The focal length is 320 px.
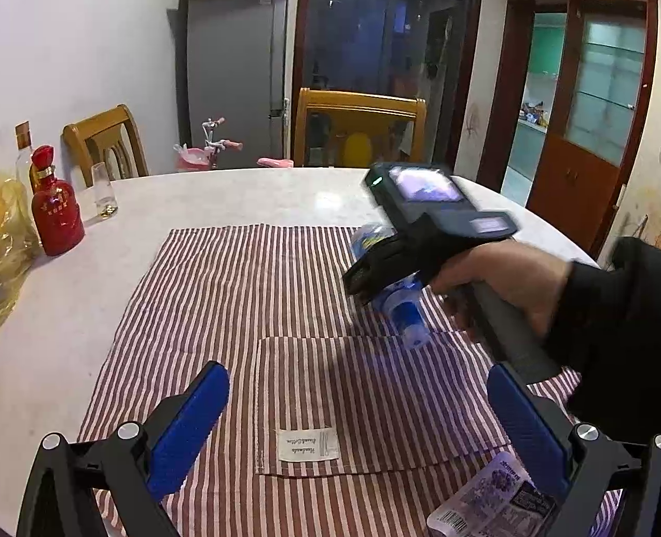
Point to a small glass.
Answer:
[101,191]

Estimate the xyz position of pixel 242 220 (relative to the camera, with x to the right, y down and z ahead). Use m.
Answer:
(-0.153, -0.083, 0.538)

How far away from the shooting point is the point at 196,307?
1.163 ft

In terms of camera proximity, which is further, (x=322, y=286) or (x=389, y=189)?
(x=322, y=286)

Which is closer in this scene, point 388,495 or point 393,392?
point 388,495

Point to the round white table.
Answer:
(72, 285)

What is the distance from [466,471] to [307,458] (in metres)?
0.13

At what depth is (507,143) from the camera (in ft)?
8.56

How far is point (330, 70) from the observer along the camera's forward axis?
7.627 feet

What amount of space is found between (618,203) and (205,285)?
2042 millimetres

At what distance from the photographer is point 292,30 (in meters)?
1.97

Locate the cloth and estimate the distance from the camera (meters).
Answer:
(255, 295), 0.378 meters

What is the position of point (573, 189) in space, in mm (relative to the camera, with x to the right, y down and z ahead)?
(1603, -539, 1636)

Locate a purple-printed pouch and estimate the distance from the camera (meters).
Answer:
[487,523], 0.154 meters

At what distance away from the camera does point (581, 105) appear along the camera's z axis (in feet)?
5.12

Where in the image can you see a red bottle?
(54, 212)

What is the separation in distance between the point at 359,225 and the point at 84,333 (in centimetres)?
45.2

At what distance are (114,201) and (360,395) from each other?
626mm

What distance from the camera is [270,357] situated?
0.30 m

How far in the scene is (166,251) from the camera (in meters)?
0.45

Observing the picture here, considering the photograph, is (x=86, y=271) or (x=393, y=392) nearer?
(x=393, y=392)

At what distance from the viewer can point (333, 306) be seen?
1.197ft
